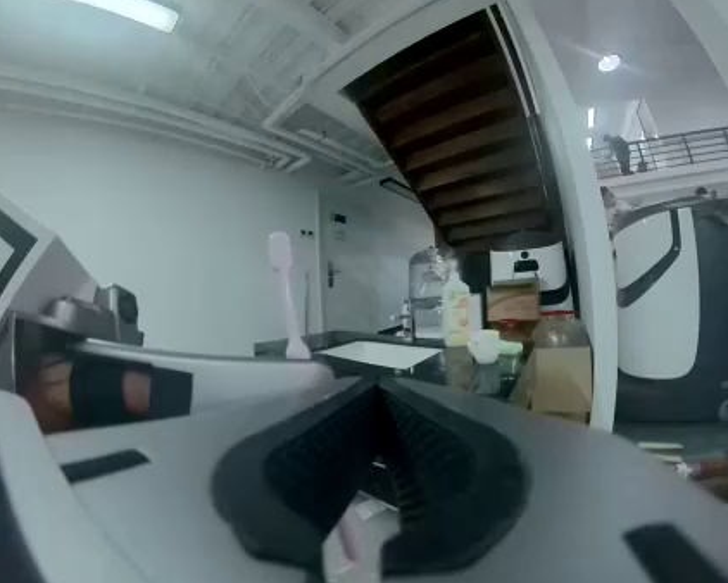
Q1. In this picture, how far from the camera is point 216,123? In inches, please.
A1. Somewhere near 82.5 inches.

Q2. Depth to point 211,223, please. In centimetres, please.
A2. Estimated at 258.6 centimetres.

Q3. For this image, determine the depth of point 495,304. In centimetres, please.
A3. Roughly 146.2 centimetres from the viewpoint.

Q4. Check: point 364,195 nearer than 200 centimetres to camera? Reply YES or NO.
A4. NO.

